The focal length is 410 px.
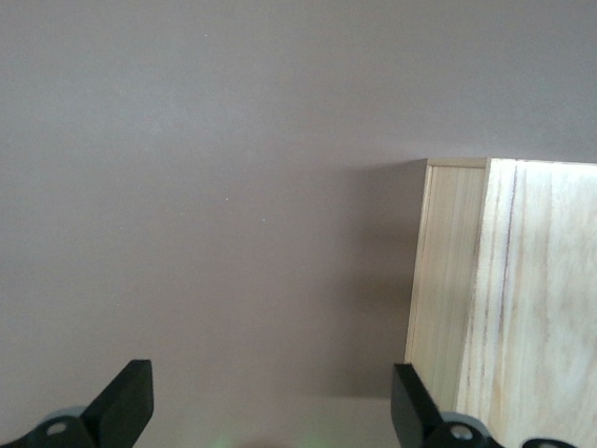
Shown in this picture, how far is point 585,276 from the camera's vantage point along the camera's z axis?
0.45 metres

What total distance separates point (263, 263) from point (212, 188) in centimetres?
14.4

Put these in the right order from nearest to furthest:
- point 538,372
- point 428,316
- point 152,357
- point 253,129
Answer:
point 538,372 → point 428,316 → point 253,129 → point 152,357

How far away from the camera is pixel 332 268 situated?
0.66 m

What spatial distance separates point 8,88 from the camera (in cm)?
61.8

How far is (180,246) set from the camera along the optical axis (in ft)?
2.15

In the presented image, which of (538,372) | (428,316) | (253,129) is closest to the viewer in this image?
(538,372)

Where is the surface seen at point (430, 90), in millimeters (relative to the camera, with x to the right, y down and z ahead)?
(202, -203, 626)

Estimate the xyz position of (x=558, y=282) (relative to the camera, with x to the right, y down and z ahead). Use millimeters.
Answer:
(290, 65, 449)

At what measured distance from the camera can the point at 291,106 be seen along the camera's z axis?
0.63 meters

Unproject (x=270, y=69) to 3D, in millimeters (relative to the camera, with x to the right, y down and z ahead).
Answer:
(-42, -232, 619)

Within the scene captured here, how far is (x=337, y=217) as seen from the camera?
25.66 inches

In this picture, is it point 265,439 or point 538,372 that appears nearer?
point 538,372

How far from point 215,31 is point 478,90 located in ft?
1.34

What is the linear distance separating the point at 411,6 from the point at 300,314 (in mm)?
506

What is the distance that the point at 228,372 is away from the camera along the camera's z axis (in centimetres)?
68.8

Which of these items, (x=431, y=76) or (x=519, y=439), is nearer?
(x=519, y=439)

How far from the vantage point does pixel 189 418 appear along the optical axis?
698mm

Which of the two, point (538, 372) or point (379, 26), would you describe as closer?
point (538, 372)

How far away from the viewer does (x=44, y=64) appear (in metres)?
0.61

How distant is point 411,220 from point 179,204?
1.217 ft

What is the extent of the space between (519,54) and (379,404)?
0.61 metres

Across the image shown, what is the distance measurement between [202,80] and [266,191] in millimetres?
194
